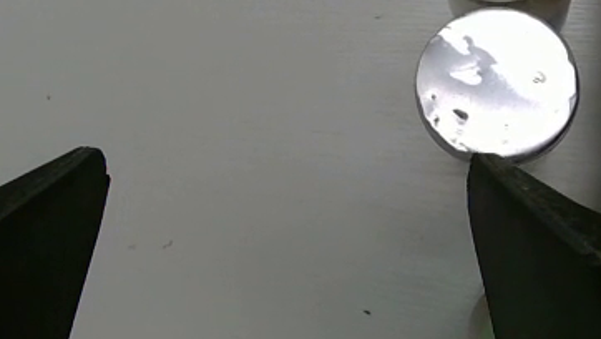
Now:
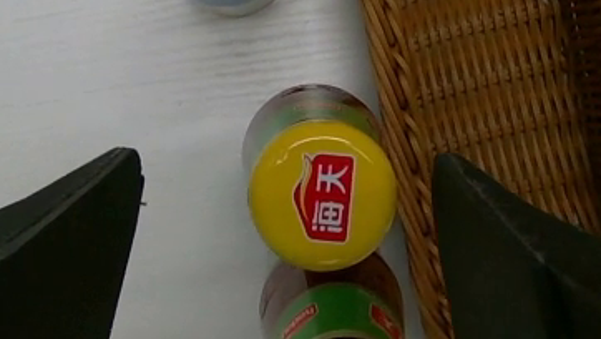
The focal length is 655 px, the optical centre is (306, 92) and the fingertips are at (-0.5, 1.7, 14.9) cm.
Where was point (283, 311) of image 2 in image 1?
out of view
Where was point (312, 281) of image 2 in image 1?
out of view
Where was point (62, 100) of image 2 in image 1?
[326, 204]
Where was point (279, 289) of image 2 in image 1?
out of view
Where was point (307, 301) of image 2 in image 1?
out of view
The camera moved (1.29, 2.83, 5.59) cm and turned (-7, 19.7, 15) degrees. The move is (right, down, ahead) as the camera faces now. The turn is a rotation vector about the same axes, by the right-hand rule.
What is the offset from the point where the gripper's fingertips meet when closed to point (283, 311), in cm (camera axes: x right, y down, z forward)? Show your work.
Match in image 1: out of view, so can't triangulate
Depth by eye: about 20.3 cm
Right of the camera = (x - centre x) * depth / focal length = (283 - 306) * 20.3 / 655 = -0.7 cm
Down from the camera = (y - centre y) * depth / focal length = (311 - 92) * 20.3 / 655 = 6.8 cm
From the fingertips = (right, down, depth) - fingertips = (-0.7, 6.8, 20.3) - (-0.5, 1.7, 14.9) = (-0.2, 5.1, 5.4) cm
Is that point where the fingertips would close? no
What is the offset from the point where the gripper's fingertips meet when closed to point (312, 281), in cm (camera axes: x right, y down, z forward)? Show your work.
Match in image 1: out of view, so can't triangulate
Depth by eye: about 20.5 cm
Right of the camera = (x - centre x) * depth / focal length = (312 - 306) * 20.5 / 655 = 0.2 cm
Down from the camera = (y - centre y) * depth / focal length = (281 - 92) * 20.5 / 655 = 5.9 cm
From the fingertips = (right, down, depth) - fingertips = (0.2, 5.9, 20.5) - (-0.5, 1.7, 14.9) = (0.7, 4.2, 5.6) cm
Is that point where the fingertips would close? no
